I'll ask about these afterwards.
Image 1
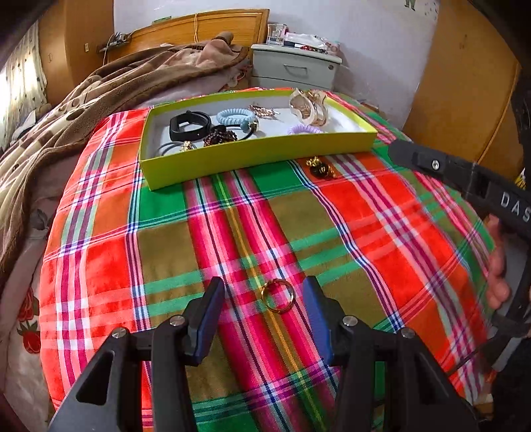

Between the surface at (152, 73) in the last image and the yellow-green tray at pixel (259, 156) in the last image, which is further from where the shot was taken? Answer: The surface at (152, 73) in the last image is deeper.
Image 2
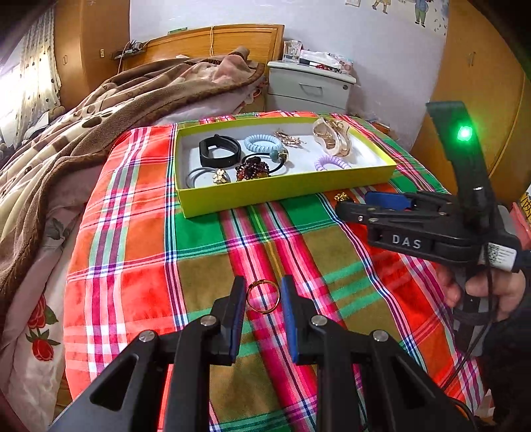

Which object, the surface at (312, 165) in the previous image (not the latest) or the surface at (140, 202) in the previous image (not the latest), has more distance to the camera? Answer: The surface at (312, 165) in the previous image (not the latest) is the farther one.
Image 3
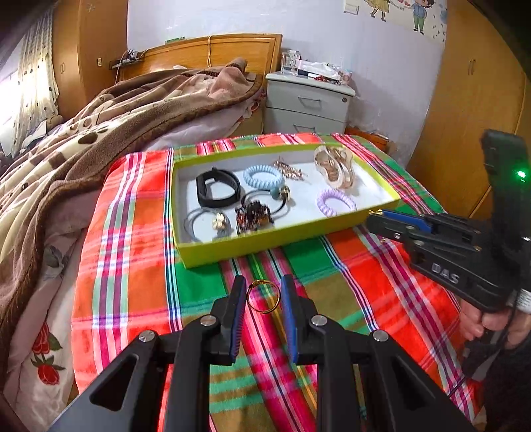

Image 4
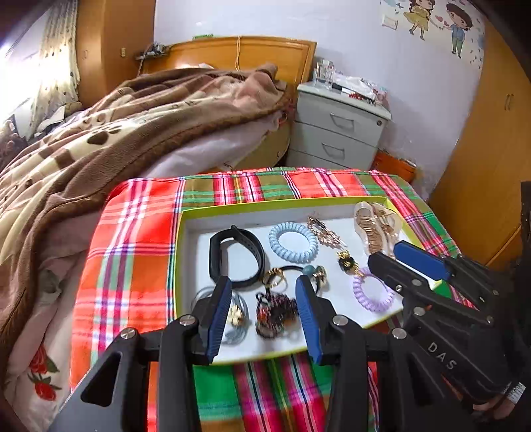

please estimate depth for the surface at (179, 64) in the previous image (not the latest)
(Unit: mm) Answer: The surface at (179, 64) in the previous image (not the latest) sits about 1035mm away.
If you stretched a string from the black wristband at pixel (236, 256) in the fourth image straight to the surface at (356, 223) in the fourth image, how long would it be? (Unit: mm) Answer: About 160mm.
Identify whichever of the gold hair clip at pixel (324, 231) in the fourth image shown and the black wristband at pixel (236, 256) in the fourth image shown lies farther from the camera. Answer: The gold hair clip is further.
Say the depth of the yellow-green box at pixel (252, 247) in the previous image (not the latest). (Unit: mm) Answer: About 189mm from the camera.
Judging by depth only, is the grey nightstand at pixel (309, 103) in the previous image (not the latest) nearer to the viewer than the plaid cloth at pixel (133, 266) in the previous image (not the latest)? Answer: No.
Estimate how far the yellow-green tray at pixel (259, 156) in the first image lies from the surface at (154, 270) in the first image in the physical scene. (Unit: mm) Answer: Best guess: 136mm.
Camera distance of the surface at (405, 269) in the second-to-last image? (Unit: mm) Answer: Its depth is about 195mm.
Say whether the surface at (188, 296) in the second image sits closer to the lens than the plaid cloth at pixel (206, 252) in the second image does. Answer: Yes.
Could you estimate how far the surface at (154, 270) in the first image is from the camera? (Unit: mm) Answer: Depth: 127mm.
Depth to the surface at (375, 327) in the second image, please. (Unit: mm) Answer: 129mm, roughly.
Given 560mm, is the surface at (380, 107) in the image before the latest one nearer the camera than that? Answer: No.
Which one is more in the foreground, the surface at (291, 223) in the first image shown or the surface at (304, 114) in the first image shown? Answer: The surface at (291, 223) in the first image shown sits closer.
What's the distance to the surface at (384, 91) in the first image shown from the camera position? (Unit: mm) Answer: Approximately 937mm.
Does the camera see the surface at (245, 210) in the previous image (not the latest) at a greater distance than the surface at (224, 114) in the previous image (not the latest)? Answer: No.
